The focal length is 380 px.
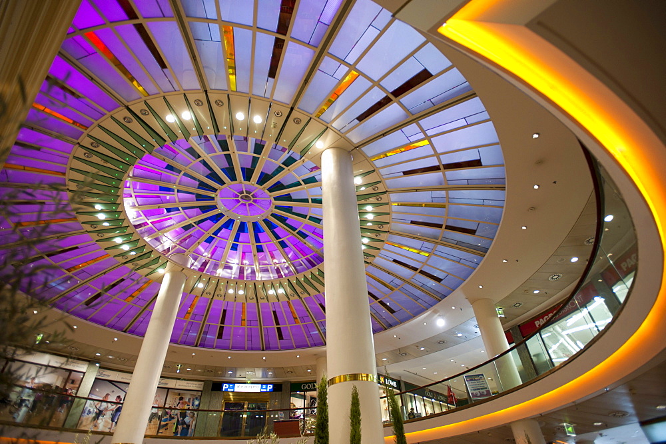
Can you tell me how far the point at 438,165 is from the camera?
1187 centimetres

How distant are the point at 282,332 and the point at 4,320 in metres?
21.5

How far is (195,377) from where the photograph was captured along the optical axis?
2556 cm

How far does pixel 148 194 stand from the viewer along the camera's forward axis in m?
14.0

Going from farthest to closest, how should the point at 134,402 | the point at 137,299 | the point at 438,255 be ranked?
the point at 137,299 > the point at 438,255 > the point at 134,402

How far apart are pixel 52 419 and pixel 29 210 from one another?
15439 millimetres

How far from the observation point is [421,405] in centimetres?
1462

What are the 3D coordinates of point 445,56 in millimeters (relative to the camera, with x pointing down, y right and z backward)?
(-3486, 2364, -8000)

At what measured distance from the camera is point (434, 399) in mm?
14281

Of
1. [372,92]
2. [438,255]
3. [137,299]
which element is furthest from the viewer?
[137,299]

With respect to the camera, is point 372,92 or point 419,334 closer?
point 372,92

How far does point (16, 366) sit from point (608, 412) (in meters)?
13.3

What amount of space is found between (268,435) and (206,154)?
12.2 meters

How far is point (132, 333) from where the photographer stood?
66.6 feet

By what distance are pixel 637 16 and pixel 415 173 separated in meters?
8.70

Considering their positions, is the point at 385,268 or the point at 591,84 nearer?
the point at 591,84

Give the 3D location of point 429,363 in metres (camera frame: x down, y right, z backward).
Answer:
(9.34, 6.39, -25.06)

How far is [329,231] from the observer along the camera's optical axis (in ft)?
29.8

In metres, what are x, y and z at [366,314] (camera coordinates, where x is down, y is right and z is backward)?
(1.92, 0.70, -7.92)

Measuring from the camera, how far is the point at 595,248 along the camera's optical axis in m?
7.58

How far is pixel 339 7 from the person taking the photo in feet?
25.8

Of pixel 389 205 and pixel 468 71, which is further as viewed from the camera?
pixel 389 205

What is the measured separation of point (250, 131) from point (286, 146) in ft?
3.91
